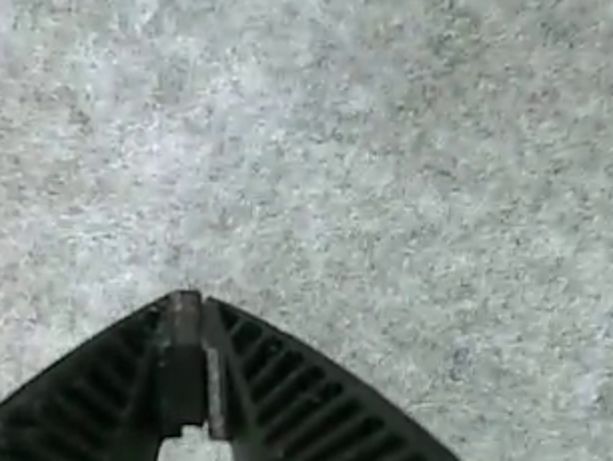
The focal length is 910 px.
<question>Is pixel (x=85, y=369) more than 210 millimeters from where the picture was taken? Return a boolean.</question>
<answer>false</answer>
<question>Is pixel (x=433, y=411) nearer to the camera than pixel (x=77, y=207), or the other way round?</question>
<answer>pixel (x=77, y=207)</answer>
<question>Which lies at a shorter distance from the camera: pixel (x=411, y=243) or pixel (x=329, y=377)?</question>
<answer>pixel (x=329, y=377)</answer>
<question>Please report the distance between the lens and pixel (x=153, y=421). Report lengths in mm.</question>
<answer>112 millimeters</answer>
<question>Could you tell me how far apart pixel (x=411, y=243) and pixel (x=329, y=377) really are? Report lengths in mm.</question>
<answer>88 millimeters</answer>
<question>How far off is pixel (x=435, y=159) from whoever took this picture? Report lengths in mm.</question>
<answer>183 millimeters</answer>
